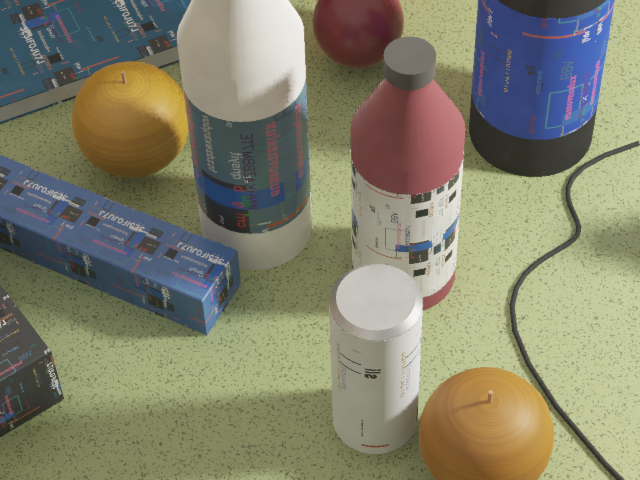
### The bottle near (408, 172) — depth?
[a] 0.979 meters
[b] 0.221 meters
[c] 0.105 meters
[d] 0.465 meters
[a]

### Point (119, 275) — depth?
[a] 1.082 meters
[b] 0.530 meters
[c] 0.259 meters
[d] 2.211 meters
[a]

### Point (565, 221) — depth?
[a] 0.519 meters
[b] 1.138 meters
[b]

